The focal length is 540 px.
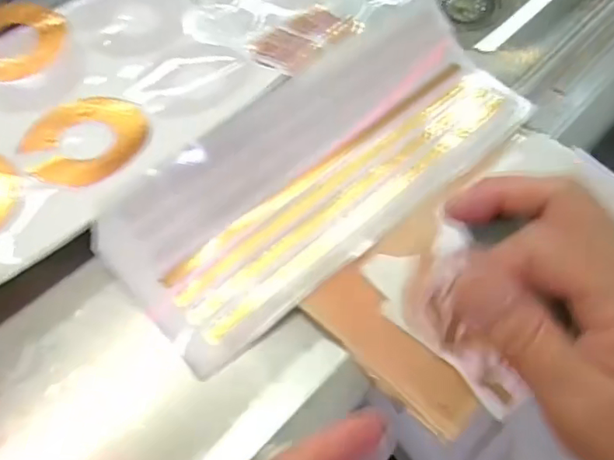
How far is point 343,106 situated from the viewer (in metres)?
0.404

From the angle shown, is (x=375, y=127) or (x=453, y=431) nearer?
(x=453, y=431)

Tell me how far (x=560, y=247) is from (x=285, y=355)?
0.199 meters

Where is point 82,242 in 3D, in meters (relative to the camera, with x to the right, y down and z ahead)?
(-0.143, 0.008, 0.339)

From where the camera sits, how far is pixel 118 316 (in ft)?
1.101

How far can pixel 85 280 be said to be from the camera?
0.340m

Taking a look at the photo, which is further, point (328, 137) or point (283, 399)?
point (328, 137)

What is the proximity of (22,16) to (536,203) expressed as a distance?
0.452 metres

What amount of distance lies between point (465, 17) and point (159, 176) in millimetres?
476

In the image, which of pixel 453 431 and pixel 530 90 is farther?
pixel 530 90

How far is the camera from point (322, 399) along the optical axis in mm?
314

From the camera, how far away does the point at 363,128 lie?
0.404m

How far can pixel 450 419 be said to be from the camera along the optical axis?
12.04 inches

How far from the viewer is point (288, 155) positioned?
39.1 cm

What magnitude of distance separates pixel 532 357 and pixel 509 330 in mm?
11

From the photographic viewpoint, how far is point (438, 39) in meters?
0.440

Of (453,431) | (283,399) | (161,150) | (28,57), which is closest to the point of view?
(453,431)

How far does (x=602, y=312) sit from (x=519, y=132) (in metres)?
0.263

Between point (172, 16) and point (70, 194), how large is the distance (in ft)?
0.686

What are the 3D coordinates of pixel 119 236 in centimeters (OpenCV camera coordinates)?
(-12.2, 0.4, 34.6)

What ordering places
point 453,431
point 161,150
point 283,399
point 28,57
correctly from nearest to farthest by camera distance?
point 453,431 → point 283,399 → point 161,150 → point 28,57

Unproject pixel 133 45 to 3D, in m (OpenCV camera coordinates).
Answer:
(-0.145, -0.154, 0.447)

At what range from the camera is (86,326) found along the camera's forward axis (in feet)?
1.094
